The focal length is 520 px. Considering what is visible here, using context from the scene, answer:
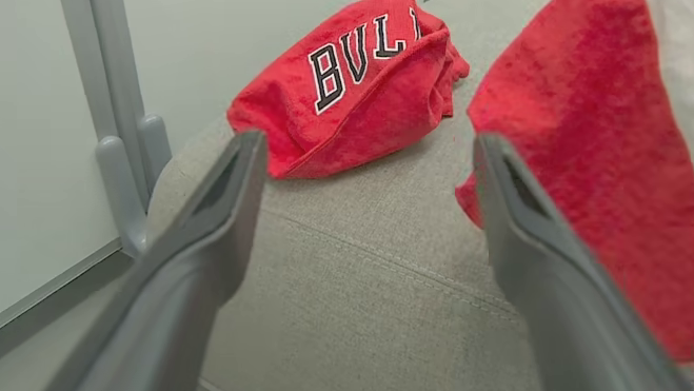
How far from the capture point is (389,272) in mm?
365

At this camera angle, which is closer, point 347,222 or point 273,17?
point 347,222

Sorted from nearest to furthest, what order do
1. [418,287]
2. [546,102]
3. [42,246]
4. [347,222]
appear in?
1. [546,102]
2. [418,287]
3. [347,222]
4. [42,246]

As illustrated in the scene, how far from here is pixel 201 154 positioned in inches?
18.63

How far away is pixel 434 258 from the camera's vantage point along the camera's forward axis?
0.359 metres

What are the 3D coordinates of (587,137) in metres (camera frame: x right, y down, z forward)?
(0.096, -0.023, 0.203)

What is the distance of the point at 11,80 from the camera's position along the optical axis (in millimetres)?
561

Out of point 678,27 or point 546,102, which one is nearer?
point 678,27

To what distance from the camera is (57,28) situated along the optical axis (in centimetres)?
58.3

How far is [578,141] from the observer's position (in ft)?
0.674

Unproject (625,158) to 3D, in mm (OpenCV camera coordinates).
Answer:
(108, -14, 198)

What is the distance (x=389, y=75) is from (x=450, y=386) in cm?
21.5

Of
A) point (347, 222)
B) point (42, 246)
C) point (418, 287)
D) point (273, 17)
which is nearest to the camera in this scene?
point (418, 287)

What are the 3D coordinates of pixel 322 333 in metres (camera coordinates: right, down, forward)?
(-0.017, 0.098, 0.391)

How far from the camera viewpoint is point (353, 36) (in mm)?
428

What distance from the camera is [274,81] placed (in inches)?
16.44

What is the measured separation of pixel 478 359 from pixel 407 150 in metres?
0.168

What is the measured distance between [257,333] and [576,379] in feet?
1.270

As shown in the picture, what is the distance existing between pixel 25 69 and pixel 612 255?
615 mm

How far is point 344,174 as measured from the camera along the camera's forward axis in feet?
1.358

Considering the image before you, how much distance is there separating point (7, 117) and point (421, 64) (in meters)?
0.480

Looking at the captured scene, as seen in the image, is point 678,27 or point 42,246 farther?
point 42,246

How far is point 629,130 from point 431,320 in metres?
0.195
